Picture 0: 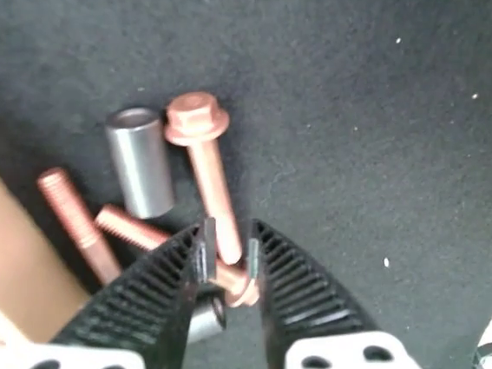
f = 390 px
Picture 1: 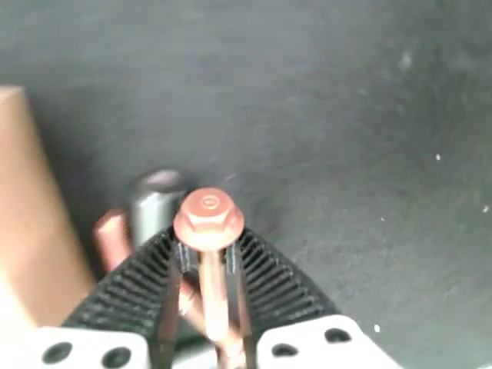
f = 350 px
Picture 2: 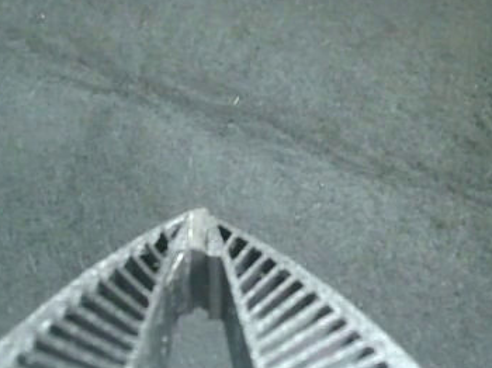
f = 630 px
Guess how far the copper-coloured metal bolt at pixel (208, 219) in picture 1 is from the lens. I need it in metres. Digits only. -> 0.107
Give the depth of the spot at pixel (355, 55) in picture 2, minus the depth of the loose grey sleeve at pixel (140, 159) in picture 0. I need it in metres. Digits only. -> 0.178
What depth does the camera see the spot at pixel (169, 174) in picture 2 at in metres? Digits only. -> 0.281
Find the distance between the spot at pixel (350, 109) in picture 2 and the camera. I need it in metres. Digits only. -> 0.302
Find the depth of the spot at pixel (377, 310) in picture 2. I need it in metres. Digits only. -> 0.261
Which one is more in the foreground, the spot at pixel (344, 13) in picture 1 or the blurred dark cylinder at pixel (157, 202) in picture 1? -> spot at pixel (344, 13) in picture 1
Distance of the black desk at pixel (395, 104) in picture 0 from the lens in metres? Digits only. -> 0.153
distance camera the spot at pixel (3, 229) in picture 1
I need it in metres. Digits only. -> 0.108
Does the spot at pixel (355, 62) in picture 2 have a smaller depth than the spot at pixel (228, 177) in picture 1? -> Nope.
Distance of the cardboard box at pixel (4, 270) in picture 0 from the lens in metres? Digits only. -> 0.142
